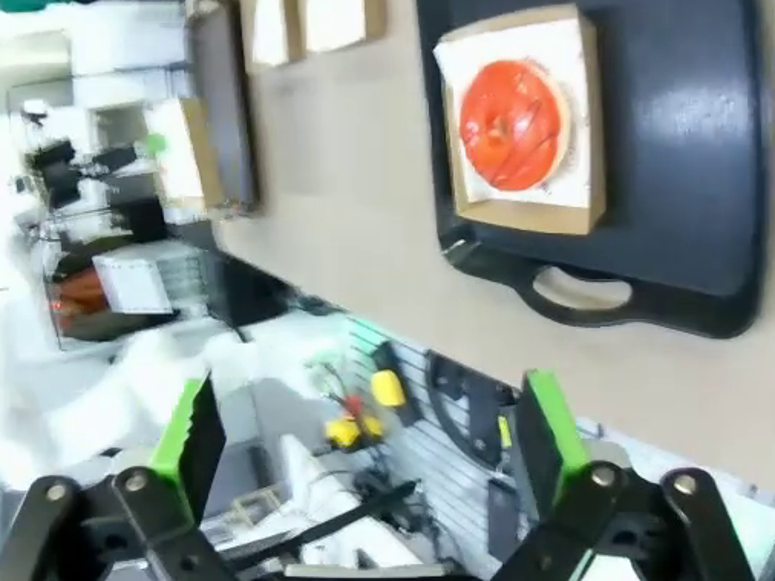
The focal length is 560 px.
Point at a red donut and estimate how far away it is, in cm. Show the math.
Position in the image: (515, 126)
Endpoints: (510, 60), (510, 190)
Size in the image = 190 - 60 = 130 px
Physical size ~ 9.3 cm
Distance = focal length * physical size / size in the image = 560 * 9.3 / 130 = 40.1 cm
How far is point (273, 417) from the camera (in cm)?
412.1
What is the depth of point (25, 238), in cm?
64.6
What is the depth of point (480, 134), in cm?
39.7
